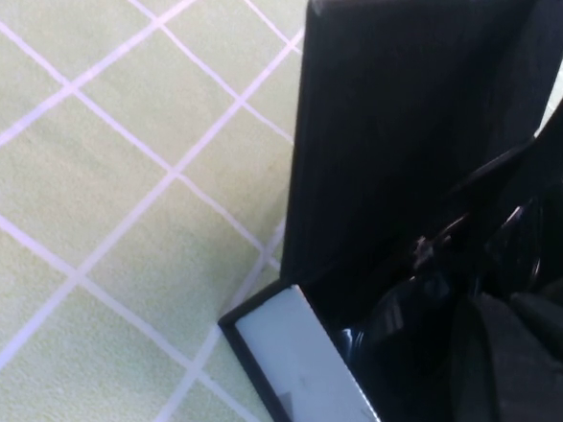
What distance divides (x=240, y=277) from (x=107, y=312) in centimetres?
4.3

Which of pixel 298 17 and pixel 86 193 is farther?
pixel 298 17

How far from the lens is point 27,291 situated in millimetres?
143

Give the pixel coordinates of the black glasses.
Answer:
(407, 304)

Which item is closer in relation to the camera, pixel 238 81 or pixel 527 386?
pixel 527 386

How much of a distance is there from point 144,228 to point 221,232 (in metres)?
0.03

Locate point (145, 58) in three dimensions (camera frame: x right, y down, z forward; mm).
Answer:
(-46, -52, 198)

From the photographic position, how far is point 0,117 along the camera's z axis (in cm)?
16.0

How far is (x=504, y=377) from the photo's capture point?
0.08 meters

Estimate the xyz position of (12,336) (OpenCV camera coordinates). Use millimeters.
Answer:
(-63, 30, 137)

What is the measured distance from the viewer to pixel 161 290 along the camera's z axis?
16.3cm

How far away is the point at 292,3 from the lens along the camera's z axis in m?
0.26

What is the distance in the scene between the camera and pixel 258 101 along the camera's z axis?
0.720 ft

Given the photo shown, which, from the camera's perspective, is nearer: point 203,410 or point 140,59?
point 203,410

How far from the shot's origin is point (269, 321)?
15.6cm

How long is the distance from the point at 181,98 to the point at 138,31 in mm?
28

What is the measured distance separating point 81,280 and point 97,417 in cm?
3.5

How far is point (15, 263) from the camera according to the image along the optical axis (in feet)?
0.47
